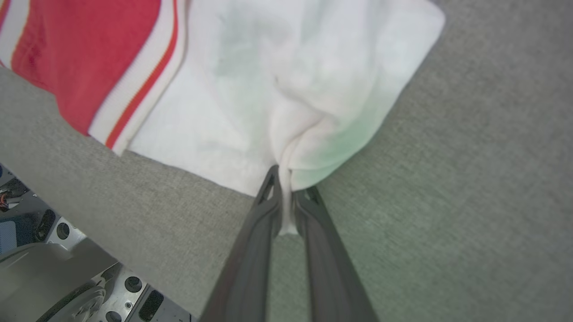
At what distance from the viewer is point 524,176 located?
0.276 ft

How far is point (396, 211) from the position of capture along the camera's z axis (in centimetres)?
9.2

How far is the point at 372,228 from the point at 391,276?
0.98 inches

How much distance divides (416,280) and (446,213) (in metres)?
0.033

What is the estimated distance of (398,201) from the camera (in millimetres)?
91

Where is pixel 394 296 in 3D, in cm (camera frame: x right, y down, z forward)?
(5.0, 6.3, 9.7)

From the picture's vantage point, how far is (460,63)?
0.263 ft

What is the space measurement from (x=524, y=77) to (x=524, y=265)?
0.080 meters

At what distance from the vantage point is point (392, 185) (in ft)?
0.298

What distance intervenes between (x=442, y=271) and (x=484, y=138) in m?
0.059

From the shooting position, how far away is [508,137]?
0.269 ft

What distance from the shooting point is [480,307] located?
9.3cm

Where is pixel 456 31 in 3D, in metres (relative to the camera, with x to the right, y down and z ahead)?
(0.064, -0.048, 0.079)

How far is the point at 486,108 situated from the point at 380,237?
2.59 inches

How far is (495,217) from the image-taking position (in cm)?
8.8

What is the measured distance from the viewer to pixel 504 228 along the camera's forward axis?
0.288 ft

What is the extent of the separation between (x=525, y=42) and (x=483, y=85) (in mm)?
22

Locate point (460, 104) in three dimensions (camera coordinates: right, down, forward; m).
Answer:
(0.068, -0.021, 0.082)
